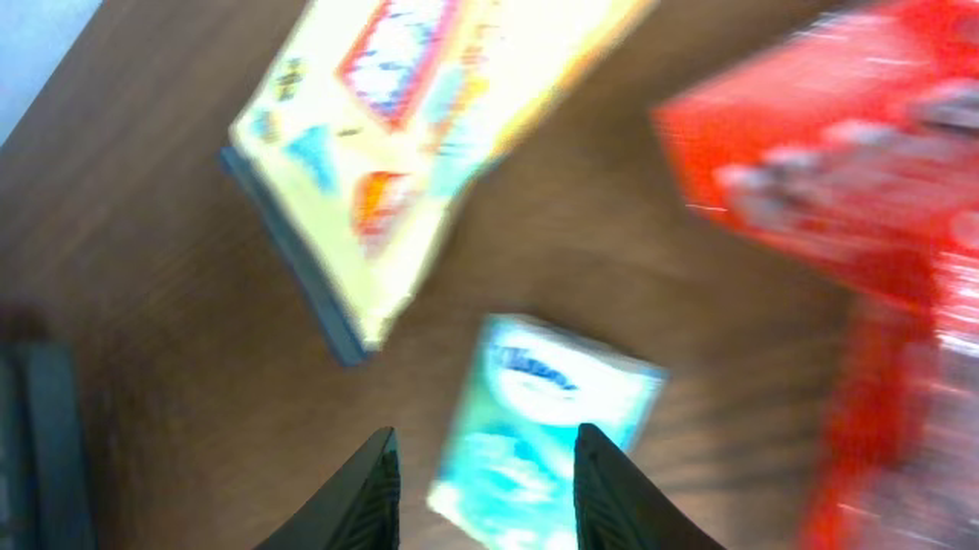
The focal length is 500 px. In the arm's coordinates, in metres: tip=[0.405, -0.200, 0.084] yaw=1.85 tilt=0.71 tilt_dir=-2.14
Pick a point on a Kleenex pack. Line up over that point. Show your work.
Kleenex pack: at (552, 382)
Spot straight below the gripper: (589, 400)
Offset right in the image ≈ -0.011 m
Offset up in the image ≈ 0.004 m
Image right, in the arm's axes = (cos(yaw), sin(yaw)) = (cos(1.85), sin(1.85)) = (-0.276, 0.961)
Image up, in the arm's axes = (-sin(yaw), cos(yaw)) = (-0.961, -0.276)
Move = offset right · image right + offset up · image up = -0.011 · (-0.276, 0.961) + 0.004 · (-0.961, -0.276) = (-0.001, -0.012) m
New position = tip + move = (0.405, -0.200) + (-0.001, -0.012) = (0.404, -0.212) m
Length of the move = √((-0.001)² + (-0.012)²) = 0.012 m
Already lined up (within 0.02 m)? 0.012 < 0.02, so yes
